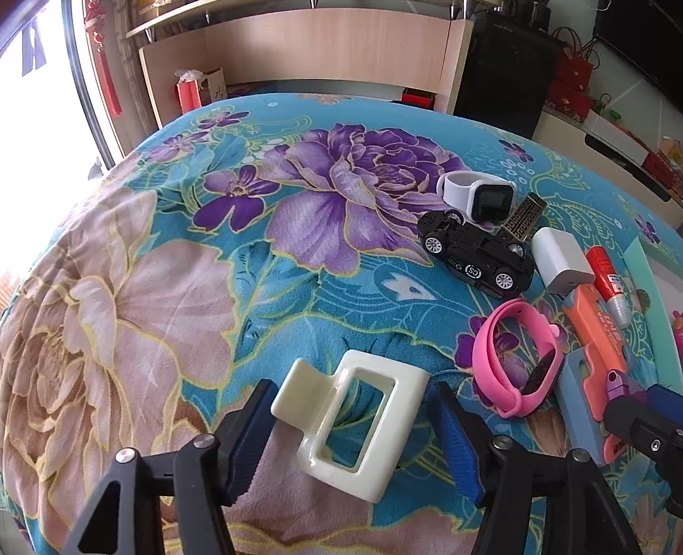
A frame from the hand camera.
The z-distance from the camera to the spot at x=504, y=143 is 28.8 cm.
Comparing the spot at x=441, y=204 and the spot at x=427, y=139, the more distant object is the spot at x=427, y=139.
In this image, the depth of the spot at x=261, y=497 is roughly 9.0 cm.
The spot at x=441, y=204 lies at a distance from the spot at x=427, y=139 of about 11.3 cm.
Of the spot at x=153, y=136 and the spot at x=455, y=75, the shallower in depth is the spot at x=153, y=136.
